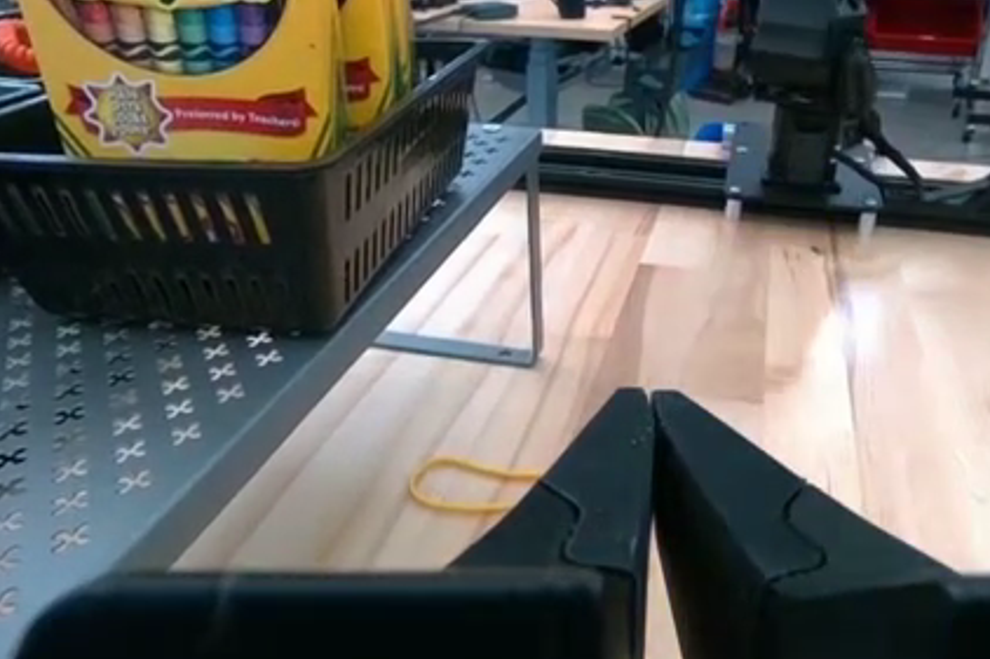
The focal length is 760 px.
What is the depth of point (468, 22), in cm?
185.3
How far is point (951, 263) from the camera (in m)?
0.557
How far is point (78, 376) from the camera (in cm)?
18.9
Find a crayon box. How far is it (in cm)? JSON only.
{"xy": [179, 19], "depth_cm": 18.9}
